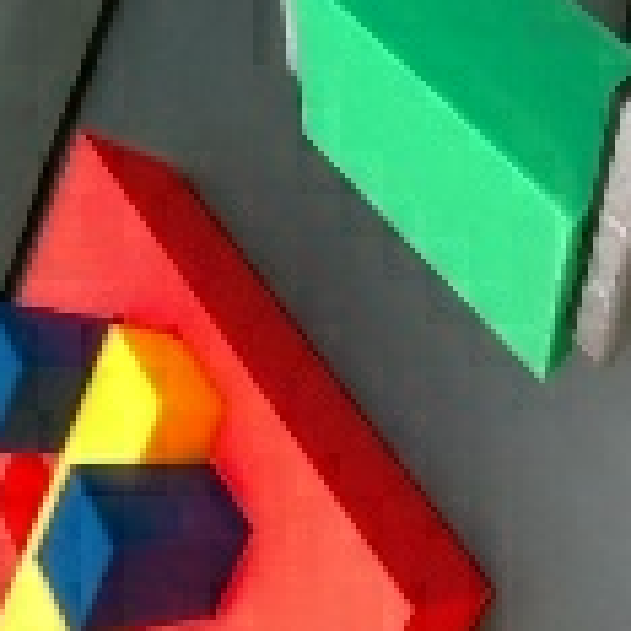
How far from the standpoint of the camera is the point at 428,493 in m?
0.317

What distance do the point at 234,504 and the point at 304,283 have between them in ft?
0.292

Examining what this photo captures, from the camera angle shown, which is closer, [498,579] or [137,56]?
[498,579]

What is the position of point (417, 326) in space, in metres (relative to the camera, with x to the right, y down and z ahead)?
(0.040, 0.003, 0.327)

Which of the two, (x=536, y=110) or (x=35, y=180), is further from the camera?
(x=35, y=180)

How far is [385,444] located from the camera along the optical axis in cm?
33.2

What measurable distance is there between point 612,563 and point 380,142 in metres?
0.166

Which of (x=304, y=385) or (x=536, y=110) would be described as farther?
(x=304, y=385)

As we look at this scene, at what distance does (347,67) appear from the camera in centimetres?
15.3

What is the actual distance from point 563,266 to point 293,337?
0.235m

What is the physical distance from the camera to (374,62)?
0.145 metres

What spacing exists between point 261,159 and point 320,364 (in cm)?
8.4

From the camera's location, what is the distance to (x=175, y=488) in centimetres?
29.9

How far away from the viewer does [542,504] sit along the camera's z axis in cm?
28.7

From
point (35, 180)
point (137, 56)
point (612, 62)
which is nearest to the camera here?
point (612, 62)

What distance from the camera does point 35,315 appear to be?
32.9cm

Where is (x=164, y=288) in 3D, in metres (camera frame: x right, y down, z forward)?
(-0.059, -0.008, 0.344)

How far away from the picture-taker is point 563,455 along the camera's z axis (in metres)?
0.283

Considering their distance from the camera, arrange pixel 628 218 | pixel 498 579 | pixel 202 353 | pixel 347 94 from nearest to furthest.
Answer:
1. pixel 628 218
2. pixel 347 94
3. pixel 498 579
4. pixel 202 353

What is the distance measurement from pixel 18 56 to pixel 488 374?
30.7cm

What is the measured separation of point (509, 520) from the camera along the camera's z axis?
11.57 inches

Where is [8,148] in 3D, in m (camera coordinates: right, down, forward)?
(-0.170, -0.070, 0.492)

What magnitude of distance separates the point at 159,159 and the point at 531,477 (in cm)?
23.7
